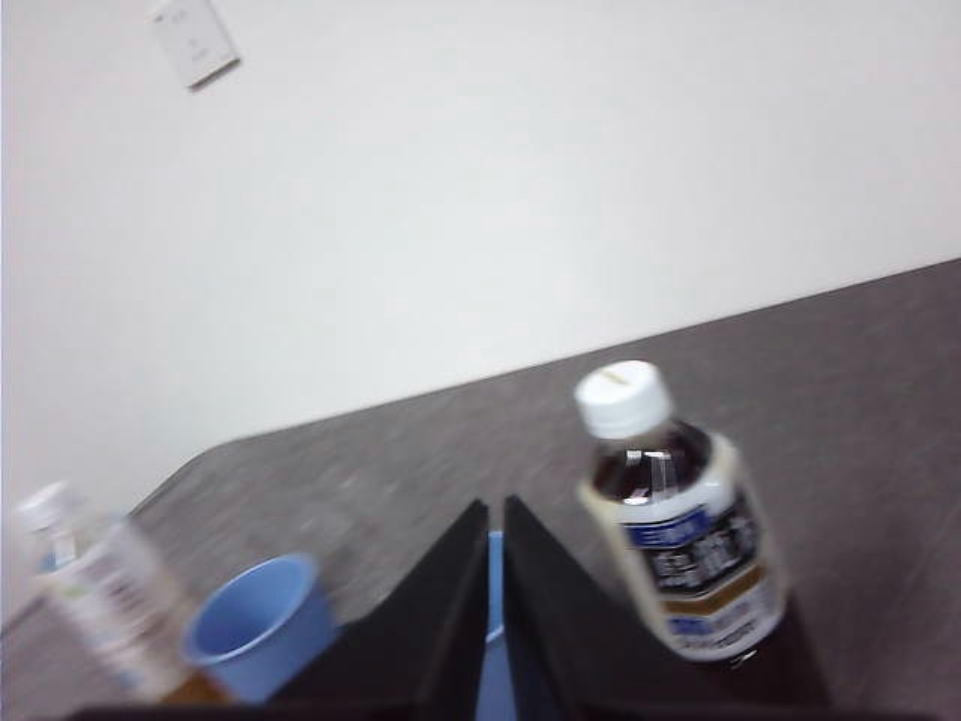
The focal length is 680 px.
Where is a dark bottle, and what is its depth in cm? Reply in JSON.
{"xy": [685, 527], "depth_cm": 23.8}
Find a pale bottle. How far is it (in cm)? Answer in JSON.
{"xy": [96, 601], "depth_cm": 42.7}
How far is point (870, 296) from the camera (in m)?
0.653
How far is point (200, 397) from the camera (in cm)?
104.5
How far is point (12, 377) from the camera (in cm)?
113.5
